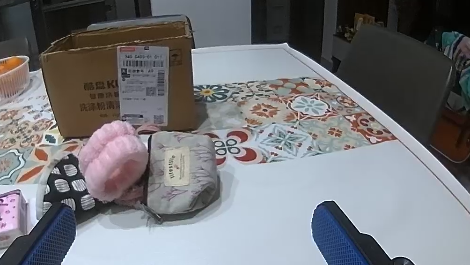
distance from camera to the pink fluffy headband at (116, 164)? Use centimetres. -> About 27.9 centimetres
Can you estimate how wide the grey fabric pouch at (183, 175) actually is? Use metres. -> About 0.076 metres
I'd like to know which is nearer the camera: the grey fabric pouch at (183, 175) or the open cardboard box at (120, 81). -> The grey fabric pouch
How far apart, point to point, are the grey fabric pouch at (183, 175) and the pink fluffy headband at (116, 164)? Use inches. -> About 2.9 inches
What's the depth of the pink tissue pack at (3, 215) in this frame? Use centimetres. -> About 26.7 centimetres
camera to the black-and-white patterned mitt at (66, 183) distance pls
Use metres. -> About 0.297 metres
